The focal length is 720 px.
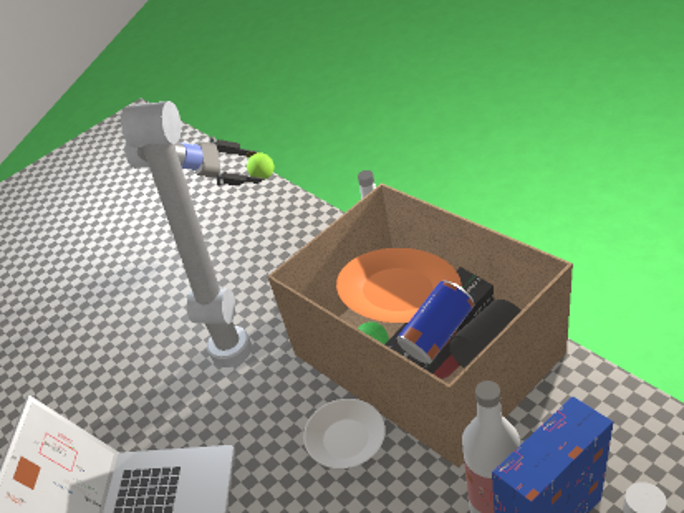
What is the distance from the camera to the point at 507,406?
1211mm

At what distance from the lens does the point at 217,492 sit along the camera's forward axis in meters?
1.196

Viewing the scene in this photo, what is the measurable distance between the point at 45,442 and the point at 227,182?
0.669 m

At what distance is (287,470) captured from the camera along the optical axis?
1219mm

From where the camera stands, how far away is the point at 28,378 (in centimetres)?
149.1

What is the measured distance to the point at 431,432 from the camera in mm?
1165

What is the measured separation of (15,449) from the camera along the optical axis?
1.105m

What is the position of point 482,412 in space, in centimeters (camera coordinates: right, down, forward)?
(17.8, 20.1, 92.7)

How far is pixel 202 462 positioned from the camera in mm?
1245

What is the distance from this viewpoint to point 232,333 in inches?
54.71

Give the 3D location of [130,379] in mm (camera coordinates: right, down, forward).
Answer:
(-438, 254, 1437)

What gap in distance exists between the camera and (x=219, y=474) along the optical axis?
1222mm

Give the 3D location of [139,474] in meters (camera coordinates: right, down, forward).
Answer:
(-0.365, 0.393, 1.248)
